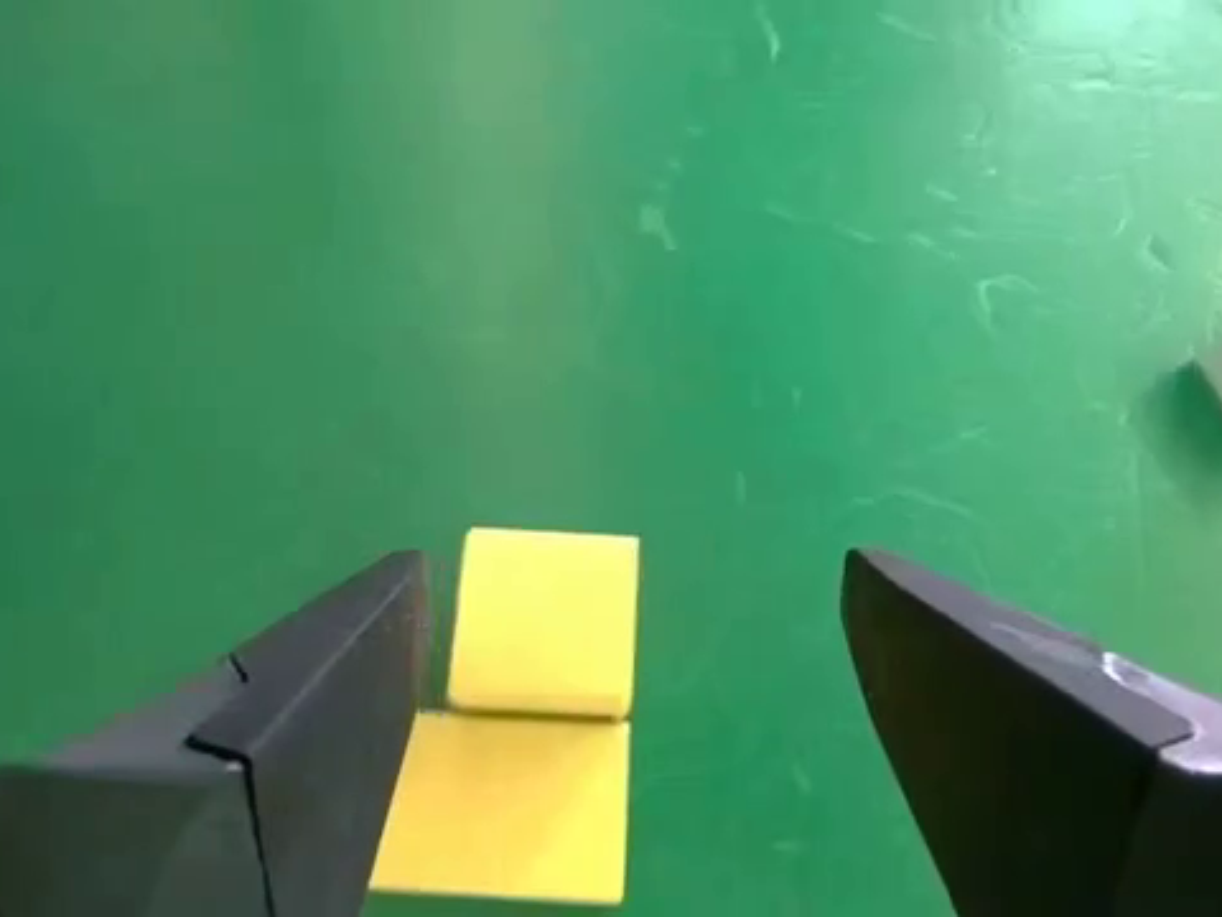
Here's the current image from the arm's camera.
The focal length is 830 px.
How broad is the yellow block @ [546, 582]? 1.1 inches.
